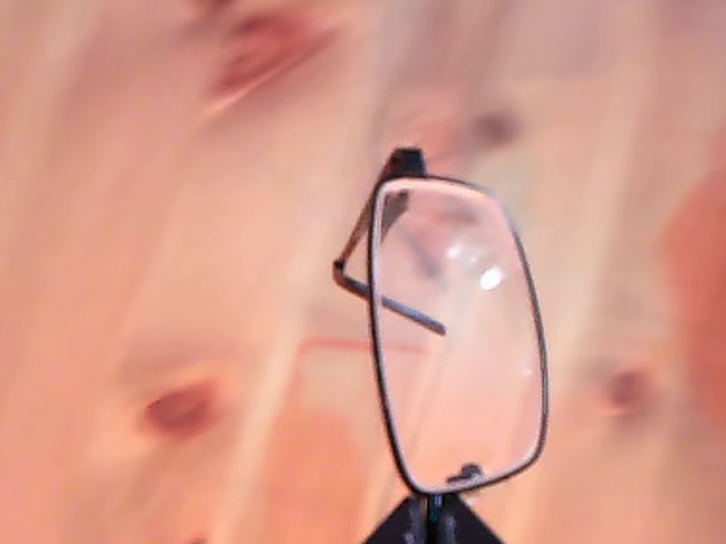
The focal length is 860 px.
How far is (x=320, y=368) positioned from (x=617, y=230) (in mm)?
118

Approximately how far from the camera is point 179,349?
29.6 centimetres

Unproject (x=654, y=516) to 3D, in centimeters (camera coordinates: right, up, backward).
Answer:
(10.1, -8.4, -29.1)

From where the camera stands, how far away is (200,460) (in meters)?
0.289

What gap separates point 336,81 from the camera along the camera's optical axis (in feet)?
1.042

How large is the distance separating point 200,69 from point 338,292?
93 millimetres

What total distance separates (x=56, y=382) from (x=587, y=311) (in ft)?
0.602

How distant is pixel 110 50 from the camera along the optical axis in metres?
0.316

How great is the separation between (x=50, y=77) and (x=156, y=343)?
100mm

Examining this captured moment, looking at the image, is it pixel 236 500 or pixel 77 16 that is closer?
pixel 236 500

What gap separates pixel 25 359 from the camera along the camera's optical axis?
293 mm

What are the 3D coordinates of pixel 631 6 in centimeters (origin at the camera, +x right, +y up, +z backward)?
(10.0, 9.9, -32.9)

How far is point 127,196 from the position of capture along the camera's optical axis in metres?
0.306

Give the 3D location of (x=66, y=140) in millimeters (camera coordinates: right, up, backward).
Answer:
(-102, 45, -309)

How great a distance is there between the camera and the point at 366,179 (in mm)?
311

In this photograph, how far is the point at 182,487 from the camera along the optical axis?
0.287 metres

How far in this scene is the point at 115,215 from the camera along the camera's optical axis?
30.4cm

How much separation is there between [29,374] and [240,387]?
0.227ft

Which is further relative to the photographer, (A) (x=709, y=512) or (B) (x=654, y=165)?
(B) (x=654, y=165)

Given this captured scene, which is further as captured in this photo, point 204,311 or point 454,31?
point 454,31

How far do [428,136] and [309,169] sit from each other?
0.044m
